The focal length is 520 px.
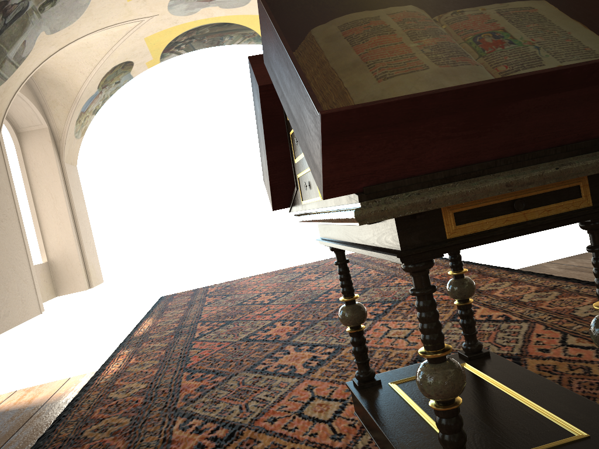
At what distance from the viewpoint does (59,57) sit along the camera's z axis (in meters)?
14.7

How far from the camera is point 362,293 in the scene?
6.30 m

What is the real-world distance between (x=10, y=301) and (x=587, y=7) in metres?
11.6

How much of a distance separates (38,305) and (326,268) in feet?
23.6

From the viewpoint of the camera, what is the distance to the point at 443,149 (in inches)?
54.6

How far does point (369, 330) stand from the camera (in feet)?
15.0

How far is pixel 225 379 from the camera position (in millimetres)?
4045

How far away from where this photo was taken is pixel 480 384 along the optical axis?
251cm

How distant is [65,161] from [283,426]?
1629 centimetres

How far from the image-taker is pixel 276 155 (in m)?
2.62

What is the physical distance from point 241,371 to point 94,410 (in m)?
1.14

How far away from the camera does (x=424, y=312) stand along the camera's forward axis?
5.33 ft

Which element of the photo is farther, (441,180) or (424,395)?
(424,395)

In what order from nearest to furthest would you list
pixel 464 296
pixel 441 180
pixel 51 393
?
pixel 441 180, pixel 464 296, pixel 51 393

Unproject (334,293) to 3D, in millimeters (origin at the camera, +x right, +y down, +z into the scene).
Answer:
(459, 757, 6727)

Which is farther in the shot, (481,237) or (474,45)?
(481,237)

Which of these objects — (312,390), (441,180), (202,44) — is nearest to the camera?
(441,180)

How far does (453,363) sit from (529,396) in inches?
35.0

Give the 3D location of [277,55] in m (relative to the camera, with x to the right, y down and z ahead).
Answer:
(-0.07, -0.56, 1.63)

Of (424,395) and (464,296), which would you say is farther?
(464,296)

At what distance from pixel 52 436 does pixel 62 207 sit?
46.4ft

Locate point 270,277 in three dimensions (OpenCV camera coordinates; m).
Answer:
(-0.54, 0.80, 9.70)

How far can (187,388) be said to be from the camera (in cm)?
401
